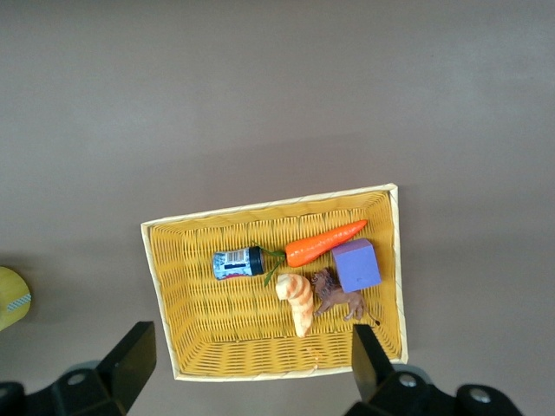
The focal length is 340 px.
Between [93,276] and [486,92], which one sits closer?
[486,92]

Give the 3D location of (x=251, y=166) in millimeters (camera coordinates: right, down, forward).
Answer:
(-47, -70, 550)

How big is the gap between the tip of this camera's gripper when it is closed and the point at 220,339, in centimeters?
48.1

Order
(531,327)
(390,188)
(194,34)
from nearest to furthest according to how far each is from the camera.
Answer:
(390,188) < (194,34) < (531,327)

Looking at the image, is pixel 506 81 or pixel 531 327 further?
pixel 531 327

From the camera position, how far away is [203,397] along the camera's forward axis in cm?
62.3

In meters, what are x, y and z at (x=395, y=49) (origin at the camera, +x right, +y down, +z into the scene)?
(0.176, -0.244, 0.509)

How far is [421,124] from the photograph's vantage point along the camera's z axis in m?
0.524

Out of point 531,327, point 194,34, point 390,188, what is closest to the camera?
point 390,188

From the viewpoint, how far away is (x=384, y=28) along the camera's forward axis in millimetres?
505

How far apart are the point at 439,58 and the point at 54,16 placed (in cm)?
60.8

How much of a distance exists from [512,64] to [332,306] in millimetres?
467

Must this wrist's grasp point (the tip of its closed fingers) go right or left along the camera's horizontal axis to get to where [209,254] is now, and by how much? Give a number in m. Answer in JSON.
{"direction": "left", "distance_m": 0.109}

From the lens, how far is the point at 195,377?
0.557 meters

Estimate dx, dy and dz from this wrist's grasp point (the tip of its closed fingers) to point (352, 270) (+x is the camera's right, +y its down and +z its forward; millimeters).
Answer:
(120, 33, 341)

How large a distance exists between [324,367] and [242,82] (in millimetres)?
473

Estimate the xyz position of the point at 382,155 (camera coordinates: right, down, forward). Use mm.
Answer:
(165, -86, 535)

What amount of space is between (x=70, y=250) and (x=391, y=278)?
550 millimetres

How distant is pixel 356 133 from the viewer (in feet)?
1.746

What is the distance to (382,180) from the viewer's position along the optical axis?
541 mm

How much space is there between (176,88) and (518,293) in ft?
2.158

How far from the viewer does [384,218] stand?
0.507 meters

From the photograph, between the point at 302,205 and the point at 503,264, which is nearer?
the point at 302,205

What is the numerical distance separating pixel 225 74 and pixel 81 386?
504 mm

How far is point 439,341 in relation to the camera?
1.898 feet

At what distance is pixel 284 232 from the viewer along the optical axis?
558 millimetres

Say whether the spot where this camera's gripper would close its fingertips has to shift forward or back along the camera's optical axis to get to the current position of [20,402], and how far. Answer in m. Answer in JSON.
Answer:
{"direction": "back", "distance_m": 0.065}
